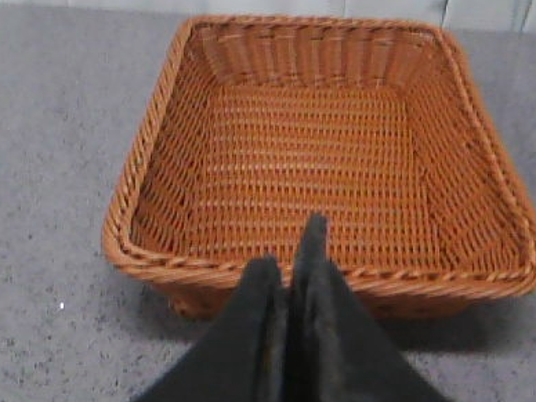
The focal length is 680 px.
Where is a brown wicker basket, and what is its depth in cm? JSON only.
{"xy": [279, 119], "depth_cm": 57.7}
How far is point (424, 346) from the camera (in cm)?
39.6
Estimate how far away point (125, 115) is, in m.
0.590
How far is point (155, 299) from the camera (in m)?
0.415
